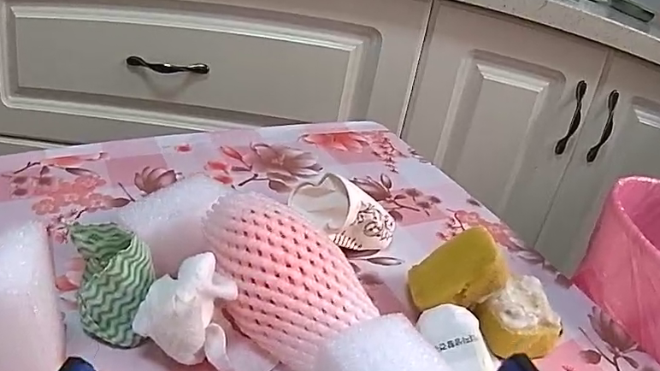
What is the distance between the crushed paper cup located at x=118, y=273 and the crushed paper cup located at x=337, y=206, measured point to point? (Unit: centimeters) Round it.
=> 17 centimetres.
